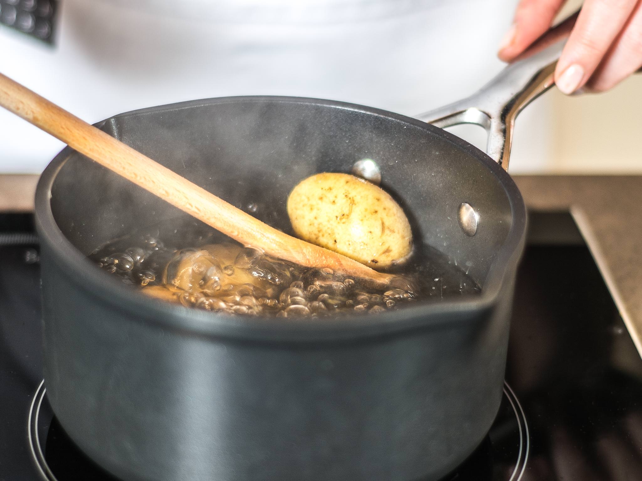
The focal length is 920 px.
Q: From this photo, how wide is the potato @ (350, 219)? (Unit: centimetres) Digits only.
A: 3.7
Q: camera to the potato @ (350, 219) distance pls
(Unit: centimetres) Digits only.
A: 44.2
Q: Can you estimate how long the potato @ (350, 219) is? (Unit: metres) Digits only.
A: 0.064
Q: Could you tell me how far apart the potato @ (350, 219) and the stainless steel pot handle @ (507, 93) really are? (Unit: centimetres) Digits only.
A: 9.7
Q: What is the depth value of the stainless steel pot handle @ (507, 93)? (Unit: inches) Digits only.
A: 17.4
